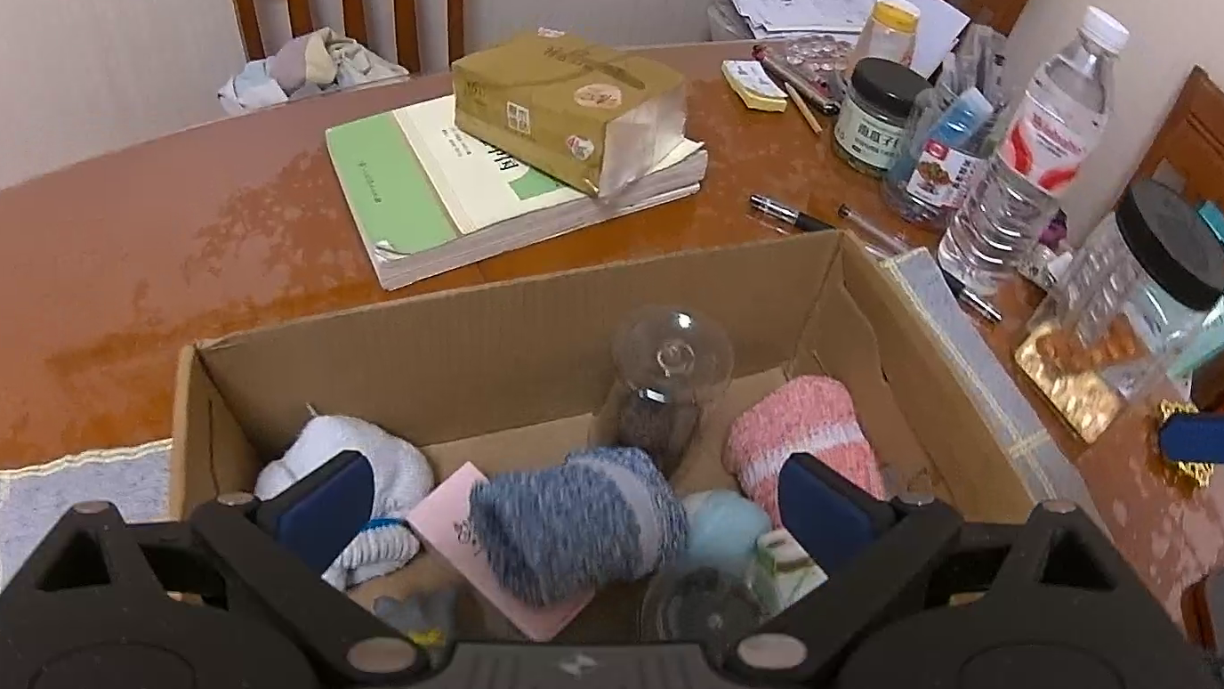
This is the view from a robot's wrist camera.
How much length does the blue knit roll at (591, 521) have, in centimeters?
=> 7.6 centimeters
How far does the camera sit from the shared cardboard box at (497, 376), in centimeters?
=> 28.9 centimeters
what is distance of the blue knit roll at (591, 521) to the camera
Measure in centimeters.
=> 23.2 centimeters
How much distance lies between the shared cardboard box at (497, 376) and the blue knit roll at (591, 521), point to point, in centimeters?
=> 8.4 centimeters
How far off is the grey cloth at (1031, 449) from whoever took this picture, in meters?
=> 0.331 meters
